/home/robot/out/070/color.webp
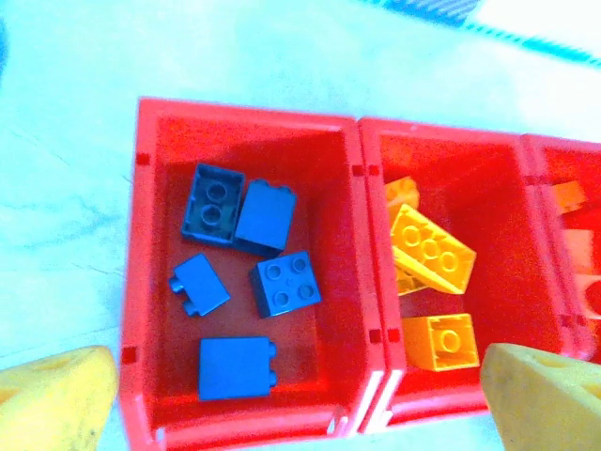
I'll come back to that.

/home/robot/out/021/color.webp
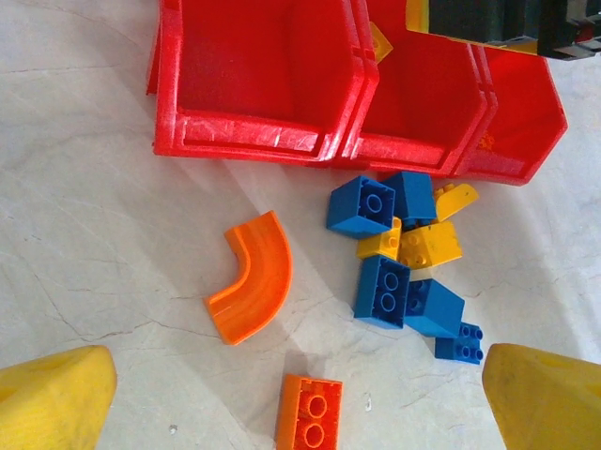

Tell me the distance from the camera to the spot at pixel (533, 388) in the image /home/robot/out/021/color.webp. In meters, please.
0.075 m.
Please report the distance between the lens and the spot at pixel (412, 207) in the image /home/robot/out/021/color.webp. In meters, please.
0.290 m.
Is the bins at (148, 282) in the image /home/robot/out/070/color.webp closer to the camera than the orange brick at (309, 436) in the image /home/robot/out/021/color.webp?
Yes.
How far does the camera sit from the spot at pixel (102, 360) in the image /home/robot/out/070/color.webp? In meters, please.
0.087 m.
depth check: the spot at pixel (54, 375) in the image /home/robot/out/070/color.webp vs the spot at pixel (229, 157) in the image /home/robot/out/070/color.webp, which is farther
The spot at pixel (229, 157) in the image /home/robot/out/070/color.webp.
